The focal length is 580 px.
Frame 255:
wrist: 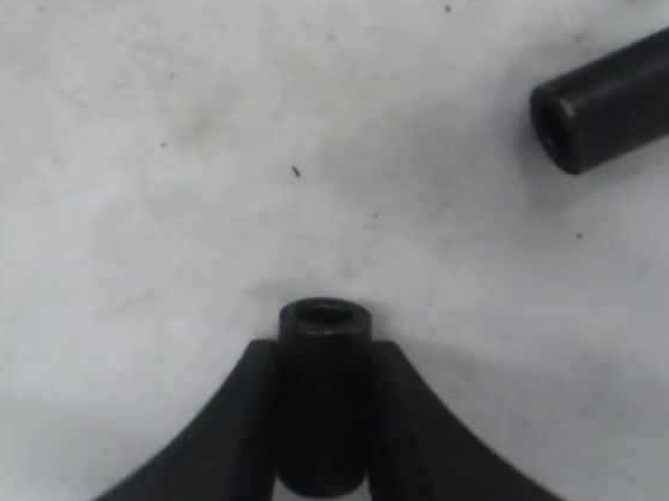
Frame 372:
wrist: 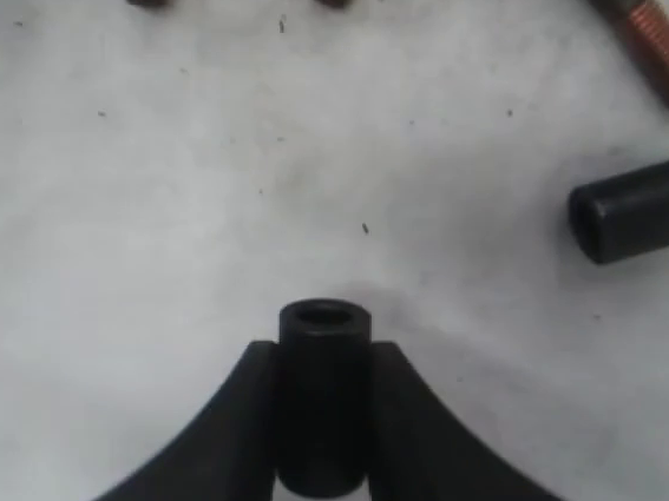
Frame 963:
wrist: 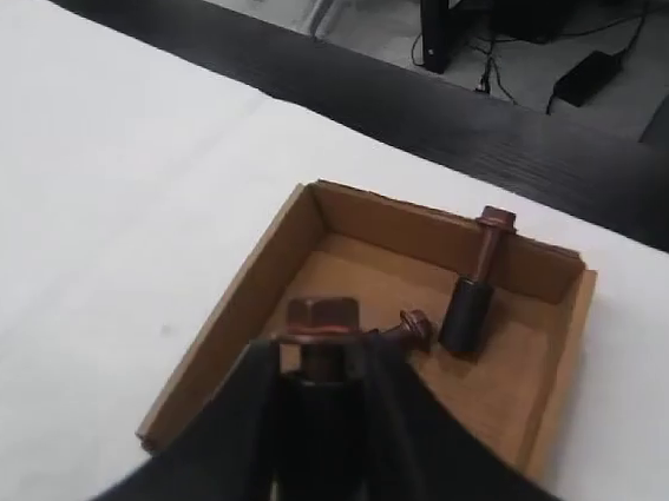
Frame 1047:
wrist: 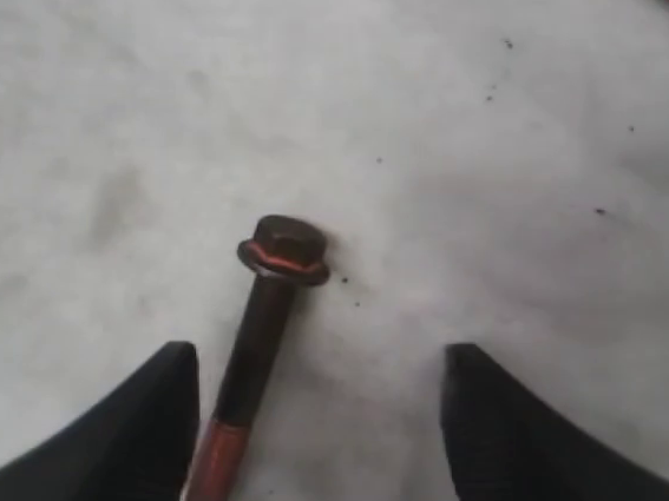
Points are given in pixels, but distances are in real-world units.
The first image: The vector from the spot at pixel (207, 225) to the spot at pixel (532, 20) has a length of seventy-four millimetres.
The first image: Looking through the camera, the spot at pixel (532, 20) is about one hundred nine millimetres away.
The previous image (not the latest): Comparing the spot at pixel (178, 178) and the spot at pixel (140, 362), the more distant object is the spot at pixel (178, 178).
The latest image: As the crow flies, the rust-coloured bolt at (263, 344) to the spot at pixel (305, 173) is forty millimetres.
